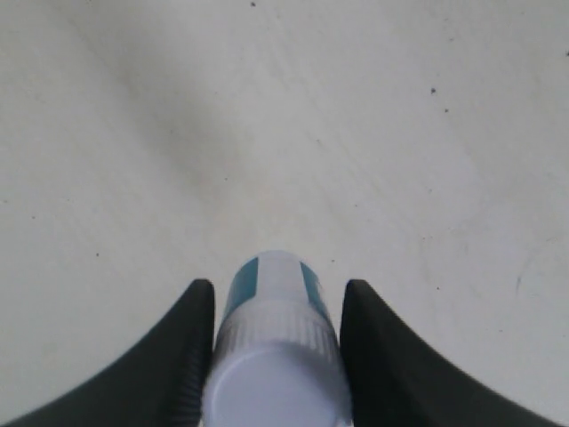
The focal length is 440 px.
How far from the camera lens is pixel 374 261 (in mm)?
207

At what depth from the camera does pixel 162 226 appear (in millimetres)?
201

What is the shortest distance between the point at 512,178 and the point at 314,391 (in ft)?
0.519

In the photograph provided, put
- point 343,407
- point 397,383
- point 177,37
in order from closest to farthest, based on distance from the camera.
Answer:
point 397,383
point 343,407
point 177,37

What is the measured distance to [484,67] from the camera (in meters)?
0.200

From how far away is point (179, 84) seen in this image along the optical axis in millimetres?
196

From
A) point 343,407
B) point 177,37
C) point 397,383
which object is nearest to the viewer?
point 397,383

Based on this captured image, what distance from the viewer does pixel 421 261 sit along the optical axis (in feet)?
0.682

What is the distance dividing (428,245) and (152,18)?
0.529 feet

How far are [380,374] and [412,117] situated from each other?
0.473 ft

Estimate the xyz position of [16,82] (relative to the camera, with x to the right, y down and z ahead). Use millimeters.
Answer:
(-116, -49, 193)

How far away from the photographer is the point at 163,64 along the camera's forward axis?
0.638 feet

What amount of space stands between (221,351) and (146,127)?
0.422 ft

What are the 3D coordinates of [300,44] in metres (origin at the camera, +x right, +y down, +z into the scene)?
(0.007, -0.067, 0.196)

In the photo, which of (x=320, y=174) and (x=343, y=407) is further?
(x=320, y=174)

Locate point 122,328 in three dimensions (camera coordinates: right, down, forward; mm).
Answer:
(-75, 62, 205)

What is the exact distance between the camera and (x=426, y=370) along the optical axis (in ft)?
0.250

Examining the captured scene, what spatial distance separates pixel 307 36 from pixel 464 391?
0.534 ft

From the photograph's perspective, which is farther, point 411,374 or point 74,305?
point 74,305

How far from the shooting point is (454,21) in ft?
0.647

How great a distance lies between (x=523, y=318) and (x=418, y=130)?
0.104 metres

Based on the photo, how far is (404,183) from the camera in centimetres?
20.4

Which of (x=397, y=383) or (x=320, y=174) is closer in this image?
(x=397, y=383)
